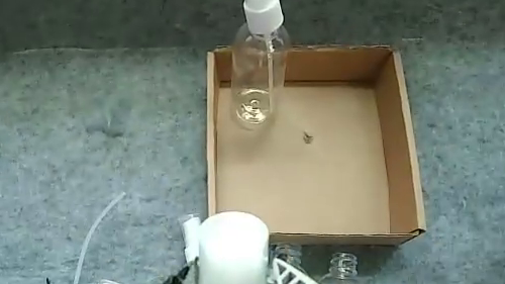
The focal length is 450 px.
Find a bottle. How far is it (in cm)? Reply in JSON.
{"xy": [262, 45], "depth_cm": 30.5}
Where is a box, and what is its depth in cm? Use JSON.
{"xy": [328, 175], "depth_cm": 37.9}
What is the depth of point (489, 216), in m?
0.37
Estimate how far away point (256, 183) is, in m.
0.38
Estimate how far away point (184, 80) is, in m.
0.41
